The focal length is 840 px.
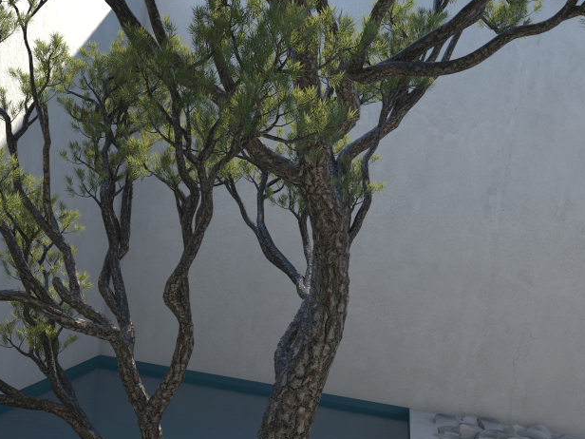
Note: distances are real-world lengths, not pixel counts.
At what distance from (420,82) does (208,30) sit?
0.99 meters

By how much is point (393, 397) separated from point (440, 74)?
391 cm

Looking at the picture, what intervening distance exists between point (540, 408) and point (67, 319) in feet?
12.4

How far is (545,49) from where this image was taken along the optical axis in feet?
17.7

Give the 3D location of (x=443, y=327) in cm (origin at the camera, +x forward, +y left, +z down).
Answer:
(548, -98, 70)

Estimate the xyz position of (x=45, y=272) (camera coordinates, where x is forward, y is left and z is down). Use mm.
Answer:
(3322, 985, 210)

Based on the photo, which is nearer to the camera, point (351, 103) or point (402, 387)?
point (351, 103)

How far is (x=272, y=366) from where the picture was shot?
563cm

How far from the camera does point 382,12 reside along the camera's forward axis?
1.82 metres

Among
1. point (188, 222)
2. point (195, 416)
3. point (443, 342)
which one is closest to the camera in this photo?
point (188, 222)

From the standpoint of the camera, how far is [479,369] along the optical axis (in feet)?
17.9

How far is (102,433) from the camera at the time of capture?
416 centimetres

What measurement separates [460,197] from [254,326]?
5.28ft

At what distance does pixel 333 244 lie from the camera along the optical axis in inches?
106

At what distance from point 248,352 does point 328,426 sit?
93 centimetres

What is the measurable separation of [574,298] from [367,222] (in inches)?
55.0

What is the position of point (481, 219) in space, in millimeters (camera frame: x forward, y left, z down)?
(5452, -1217, -3)

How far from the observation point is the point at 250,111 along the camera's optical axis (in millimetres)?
1906

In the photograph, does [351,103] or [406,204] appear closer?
[351,103]

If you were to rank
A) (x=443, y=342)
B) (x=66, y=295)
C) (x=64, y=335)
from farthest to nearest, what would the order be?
(x=443, y=342), (x=64, y=335), (x=66, y=295)

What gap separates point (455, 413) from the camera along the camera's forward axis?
5.47 meters

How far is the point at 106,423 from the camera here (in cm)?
435

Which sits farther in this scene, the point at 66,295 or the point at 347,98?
the point at 66,295
